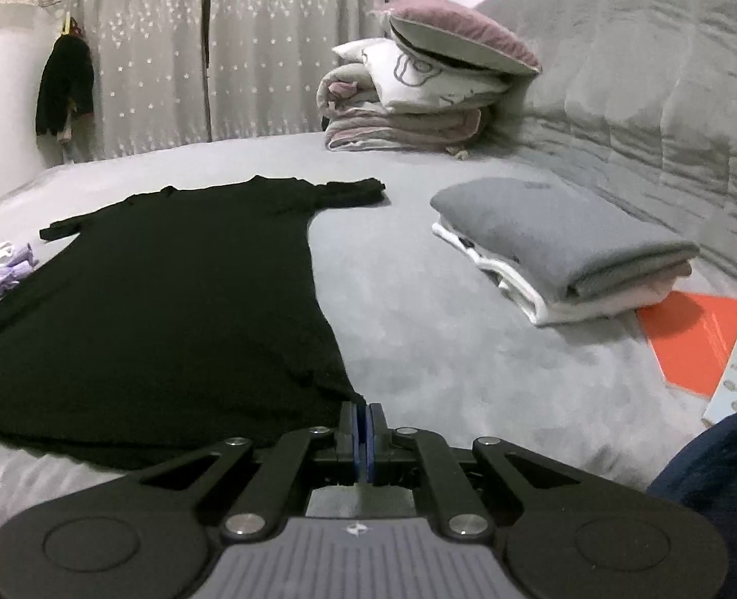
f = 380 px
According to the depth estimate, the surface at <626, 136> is 518 millimetres from the camera.
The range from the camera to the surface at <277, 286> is 316 millimetres.
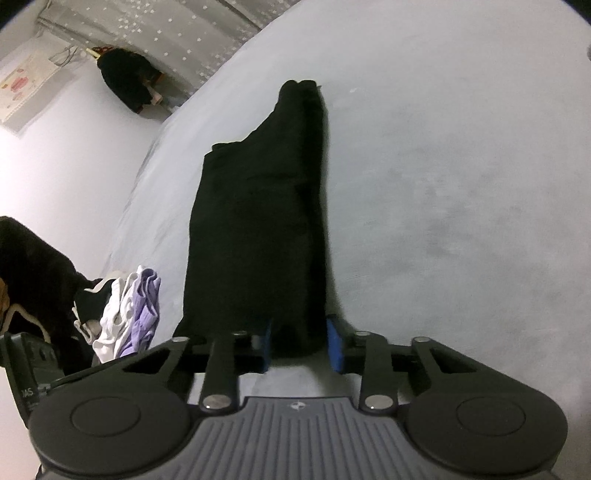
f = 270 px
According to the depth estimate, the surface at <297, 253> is 172 millimetres from the camera.
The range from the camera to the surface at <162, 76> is 2016 millimetres.
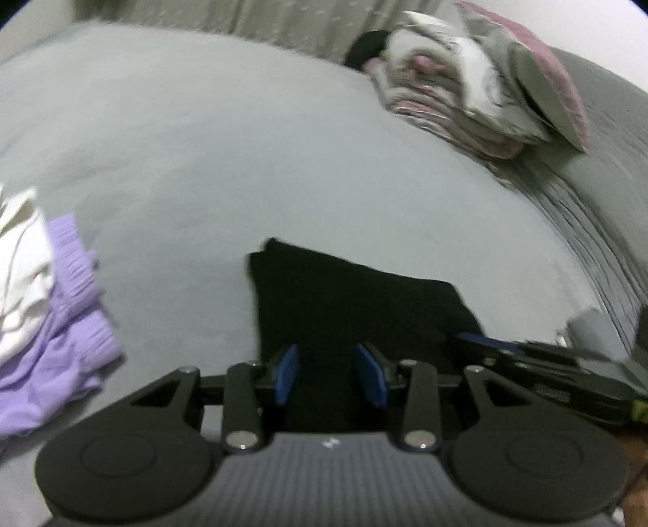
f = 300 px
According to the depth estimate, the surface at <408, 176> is 489 millimetres from the camera.
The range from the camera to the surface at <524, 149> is 861 millimetres.
